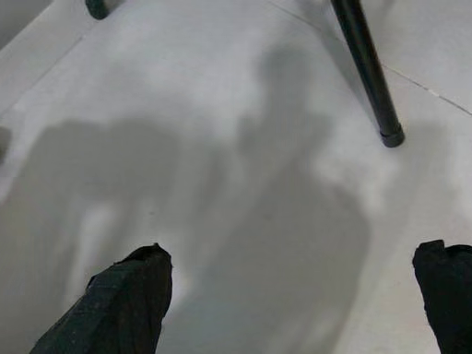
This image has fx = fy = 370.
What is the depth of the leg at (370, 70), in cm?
33.6
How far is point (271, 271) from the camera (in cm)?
41.3
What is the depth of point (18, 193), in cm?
46.3
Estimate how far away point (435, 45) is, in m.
0.468
